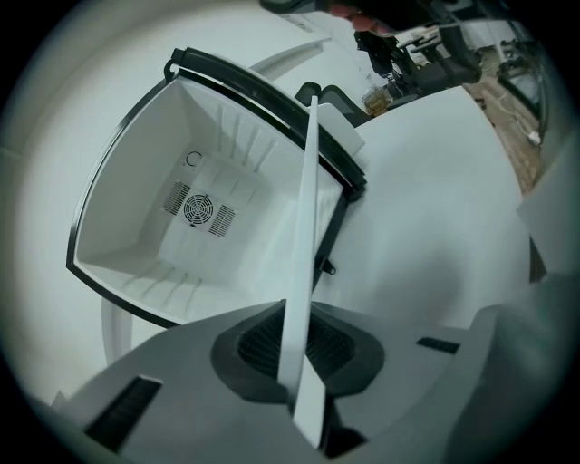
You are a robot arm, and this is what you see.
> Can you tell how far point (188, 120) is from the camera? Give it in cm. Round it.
23 cm.
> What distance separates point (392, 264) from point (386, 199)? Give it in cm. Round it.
14 cm.
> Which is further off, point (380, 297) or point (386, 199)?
Point (386, 199).
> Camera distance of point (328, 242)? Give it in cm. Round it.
28 cm.
